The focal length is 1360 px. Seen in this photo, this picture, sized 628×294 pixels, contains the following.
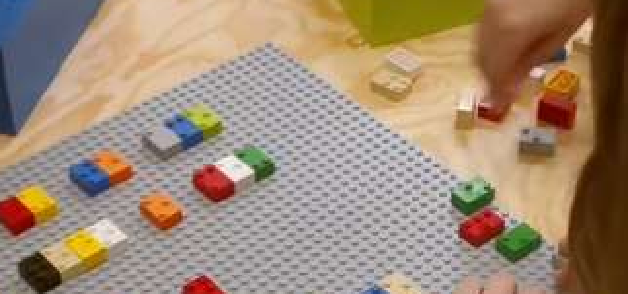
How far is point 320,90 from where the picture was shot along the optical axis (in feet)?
3.84

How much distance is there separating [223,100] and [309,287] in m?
0.24

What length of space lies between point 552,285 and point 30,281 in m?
0.38

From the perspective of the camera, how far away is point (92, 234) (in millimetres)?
1020

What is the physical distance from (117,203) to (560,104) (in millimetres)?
367

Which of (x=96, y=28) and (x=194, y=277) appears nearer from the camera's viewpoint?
(x=194, y=277)

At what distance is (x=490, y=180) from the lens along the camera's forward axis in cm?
108

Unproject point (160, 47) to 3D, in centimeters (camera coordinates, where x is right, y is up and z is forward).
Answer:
(-14, 9, 122)

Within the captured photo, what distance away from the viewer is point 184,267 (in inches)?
39.6

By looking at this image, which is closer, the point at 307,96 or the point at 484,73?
the point at 484,73

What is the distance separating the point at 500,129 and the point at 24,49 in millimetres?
397

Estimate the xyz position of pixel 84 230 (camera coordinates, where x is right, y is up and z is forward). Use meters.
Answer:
(-0.17, -0.06, 1.02)

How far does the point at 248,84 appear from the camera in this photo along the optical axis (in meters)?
1.18

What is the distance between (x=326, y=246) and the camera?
102 centimetres

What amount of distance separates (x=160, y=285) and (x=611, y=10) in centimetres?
57

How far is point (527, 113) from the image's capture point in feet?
3.75

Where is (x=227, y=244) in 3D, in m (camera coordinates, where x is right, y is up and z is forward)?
(-0.07, -0.07, 1.02)

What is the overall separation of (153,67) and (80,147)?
12 centimetres

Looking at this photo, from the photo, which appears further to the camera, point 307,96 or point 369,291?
point 307,96

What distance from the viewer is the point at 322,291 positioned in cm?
98

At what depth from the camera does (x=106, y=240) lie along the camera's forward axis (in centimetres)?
102
